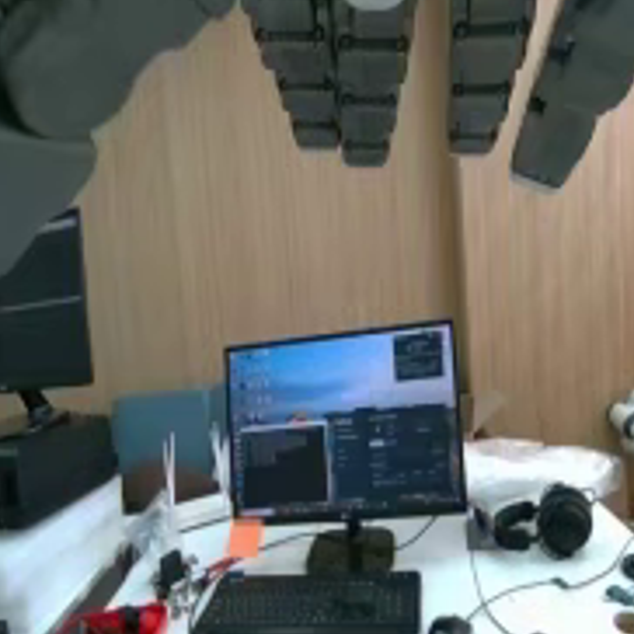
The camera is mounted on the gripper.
Relative to the black keyboard @ (308, 604), how far back does the lit monitor @ (343, 423) sit?
14 cm.

distance from the black keyboard @ (308, 604) to pixel (53, 510)?
64 cm.

Distance from camera: which is greater, pixel (92, 465) or pixel (583, 440)?
Pixel (583, 440).

